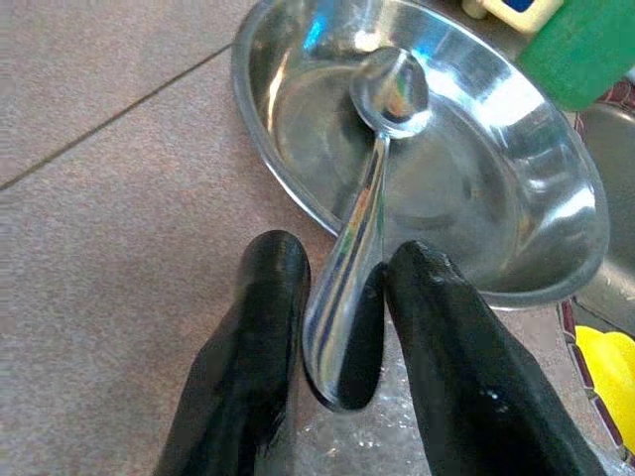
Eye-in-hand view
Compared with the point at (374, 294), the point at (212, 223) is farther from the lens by 4 cm.
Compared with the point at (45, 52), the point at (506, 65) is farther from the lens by 5 cm.
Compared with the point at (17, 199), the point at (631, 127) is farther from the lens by 22 cm.
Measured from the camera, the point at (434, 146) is 19 cm away.
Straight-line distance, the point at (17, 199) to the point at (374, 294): 11 cm.
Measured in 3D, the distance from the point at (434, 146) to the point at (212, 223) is 12 cm.
